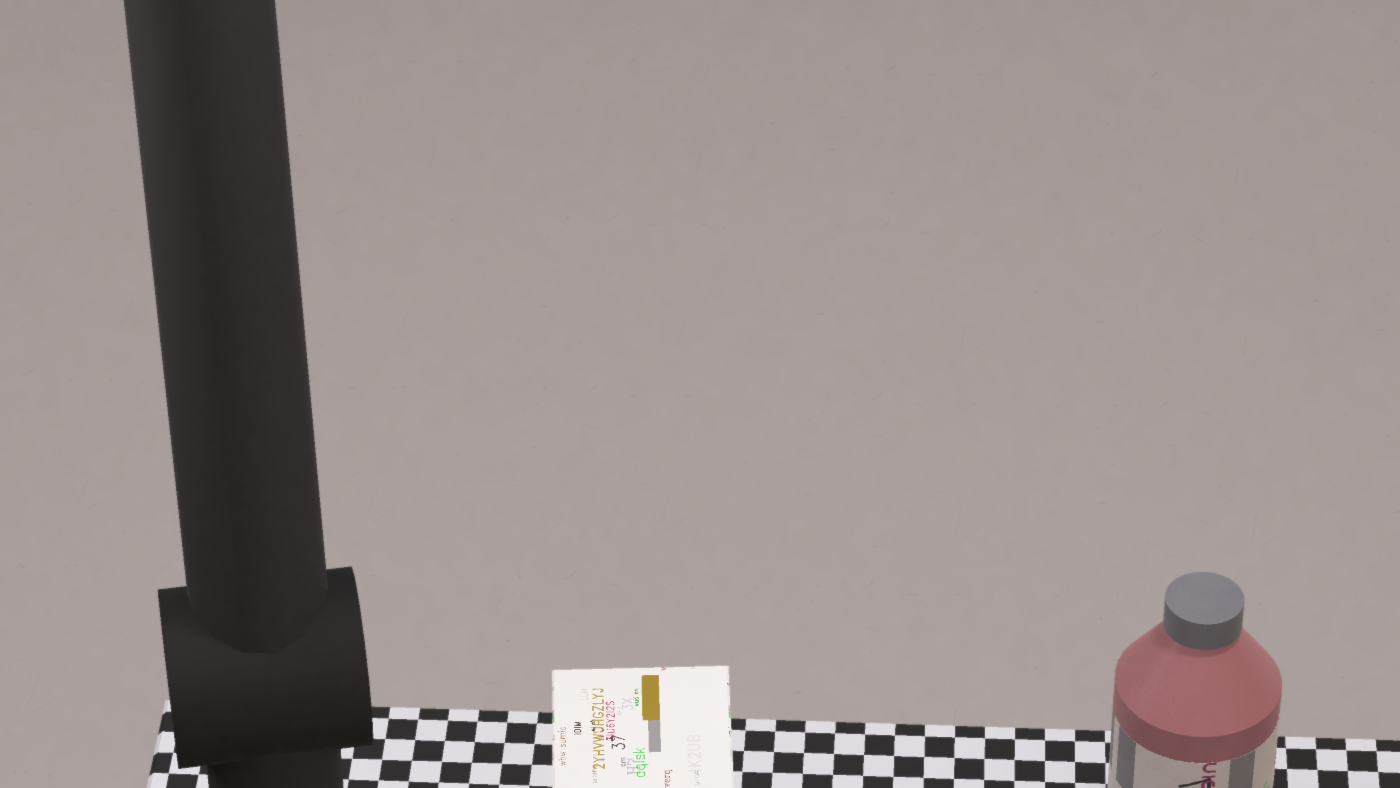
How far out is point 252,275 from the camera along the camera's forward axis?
1.592 metres

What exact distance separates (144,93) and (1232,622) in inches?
18.68

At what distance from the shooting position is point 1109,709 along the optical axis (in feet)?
9.528

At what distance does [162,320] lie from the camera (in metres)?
1.611

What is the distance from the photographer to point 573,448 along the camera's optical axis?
3.104 metres

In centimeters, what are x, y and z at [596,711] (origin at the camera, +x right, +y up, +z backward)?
(-3.6, -11.0, -162.9)

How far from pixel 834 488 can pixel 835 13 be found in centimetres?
54.6

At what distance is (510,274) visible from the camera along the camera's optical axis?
3.251m

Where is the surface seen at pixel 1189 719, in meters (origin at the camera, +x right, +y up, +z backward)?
(0.185, -0.123, -1.780)

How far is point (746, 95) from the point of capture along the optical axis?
3.414 meters

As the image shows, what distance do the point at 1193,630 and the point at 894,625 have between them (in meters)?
1.199

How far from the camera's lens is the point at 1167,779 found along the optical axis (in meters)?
1.797

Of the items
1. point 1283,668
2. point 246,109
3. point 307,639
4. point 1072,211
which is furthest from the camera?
point 1072,211

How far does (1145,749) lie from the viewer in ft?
5.888

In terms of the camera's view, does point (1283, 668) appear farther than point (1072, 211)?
No

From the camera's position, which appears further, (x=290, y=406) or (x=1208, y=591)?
(x=1208, y=591)

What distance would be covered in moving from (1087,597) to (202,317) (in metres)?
1.457
